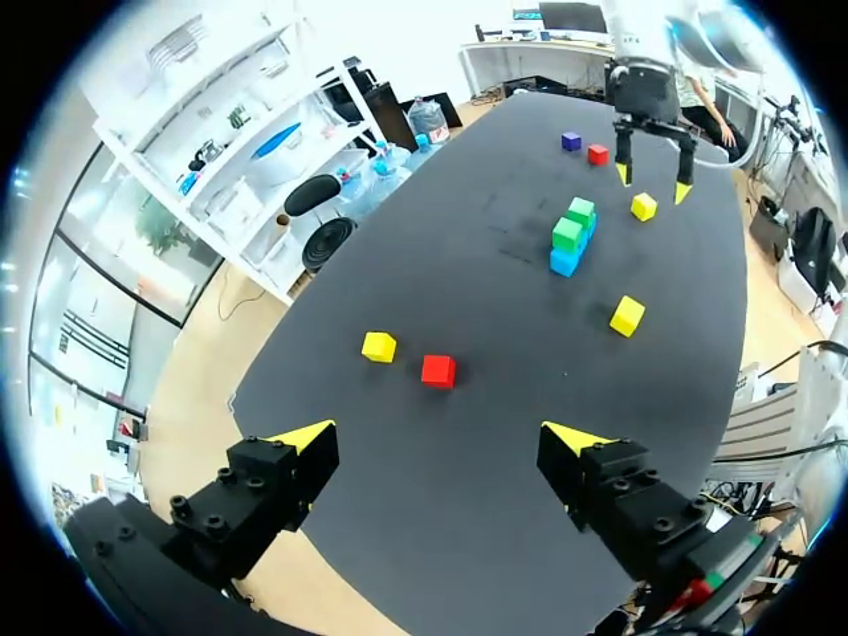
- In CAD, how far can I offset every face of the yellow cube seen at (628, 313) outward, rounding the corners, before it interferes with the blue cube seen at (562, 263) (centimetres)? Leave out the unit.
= 7.6
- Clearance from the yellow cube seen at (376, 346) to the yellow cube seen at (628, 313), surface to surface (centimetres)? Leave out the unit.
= 27.0
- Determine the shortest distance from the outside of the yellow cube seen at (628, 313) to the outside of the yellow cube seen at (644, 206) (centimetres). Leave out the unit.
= 16.7
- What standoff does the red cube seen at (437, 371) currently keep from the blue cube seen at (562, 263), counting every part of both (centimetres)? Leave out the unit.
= 17.4
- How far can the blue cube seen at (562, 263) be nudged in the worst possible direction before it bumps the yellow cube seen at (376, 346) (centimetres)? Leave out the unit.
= 22.5
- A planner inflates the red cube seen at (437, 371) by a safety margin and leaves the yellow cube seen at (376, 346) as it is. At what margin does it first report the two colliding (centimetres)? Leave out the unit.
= 5.6
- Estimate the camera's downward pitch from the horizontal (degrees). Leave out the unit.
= 56
